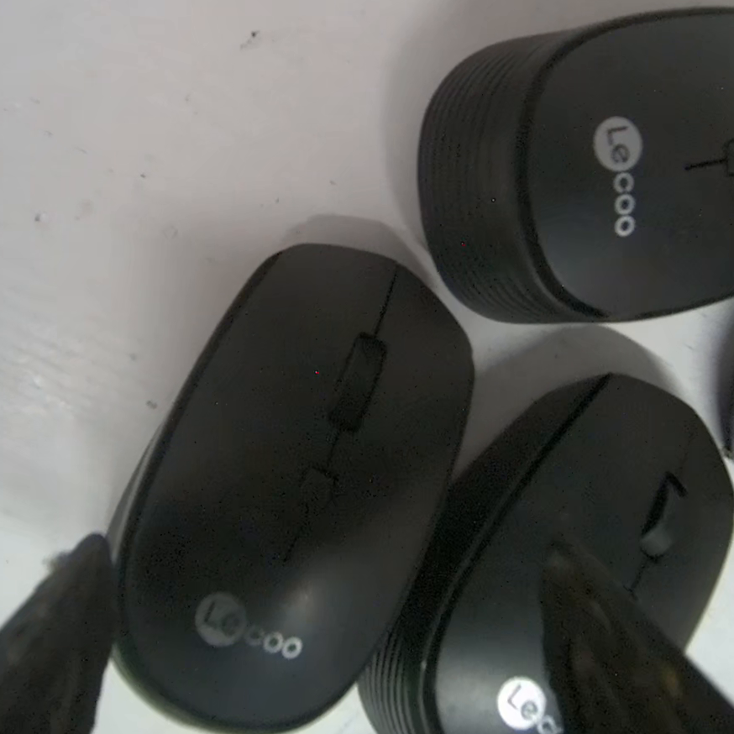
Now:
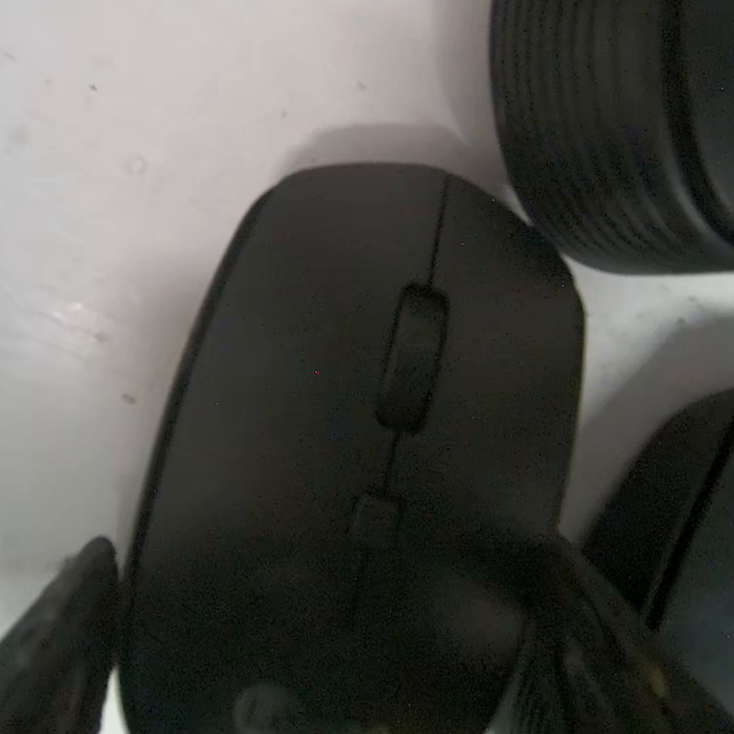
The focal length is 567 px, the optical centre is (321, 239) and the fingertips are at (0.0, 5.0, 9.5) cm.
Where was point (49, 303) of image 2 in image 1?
[97, 331]
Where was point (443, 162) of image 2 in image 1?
[386, 250]
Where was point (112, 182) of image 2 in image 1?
[151, 244]
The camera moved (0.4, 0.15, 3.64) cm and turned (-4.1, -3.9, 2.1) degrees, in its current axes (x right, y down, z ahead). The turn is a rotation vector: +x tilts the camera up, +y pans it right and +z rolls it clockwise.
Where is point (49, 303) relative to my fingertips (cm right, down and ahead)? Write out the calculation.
Match in image 1: (97, 331)
Lens distortion: small
Without the rotation = (97, 331) rotated by (4.1, 3.9, -2.1) degrees = (145, 295)
Parallax in x = 145 - 49 = 96 px
Pixels from centre = 145 - 321 = -176 px
Depth = (focal length * move right - pixels from centre * move ahead) / parallax = (567 * 0.4 - (-176) * 3.64) / 96 = (226.8 - (-640.64)) / 96 = 867.44 / 96 = 9.0 cm
Right of the camera = (x - centre x) * depth / focal length = (49 - 321) * 9.0 / 567 = -4.3 cm
Down from the camera = (y - centre y) * depth / focal length = (303 - 239) * 9.0 / 567 = 1.0 cm
Offset = (right, down, depth) - fingertips = (-4.3, 1.0, 9.0) - (0.0, 5.0, 9.5) = (-4.3, -4.0, -0.5) cm
If I closed now, would that point be between the fingertips? no
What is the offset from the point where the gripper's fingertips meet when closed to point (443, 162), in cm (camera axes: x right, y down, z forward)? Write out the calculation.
Match in image 1: (386, 250)
Lens distortion: small, but non-square pixels can throw off triangulation
Depth ~ 9.0 cm
Right of the camera = (x - centre x) * depth / focal length = (443 - 321) * 9.0 / 567 = 1.9 cm
Down from the camera = (y - centre y) * depth / focal length = (162 - 239) * 9.0 / 567 = -1.2 cm
Offset = (right, down, depth) - fingertips = (1.9, -1.2, 9.0) - (0.0, 5.0, 9.5) = (1.9, -6.2, -0.5) cm
If I closed now, would that point be between the fingertips? no
